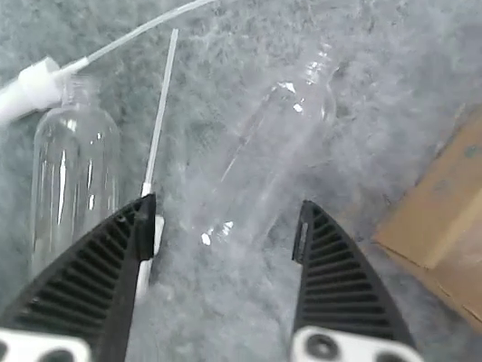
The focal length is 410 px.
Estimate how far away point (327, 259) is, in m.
0.105
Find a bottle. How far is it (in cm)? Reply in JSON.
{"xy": [74, 194], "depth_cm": 21.4}
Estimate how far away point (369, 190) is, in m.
0.230
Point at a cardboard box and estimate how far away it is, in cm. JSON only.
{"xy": [432, 234], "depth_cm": 18.0}
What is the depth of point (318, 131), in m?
0.231
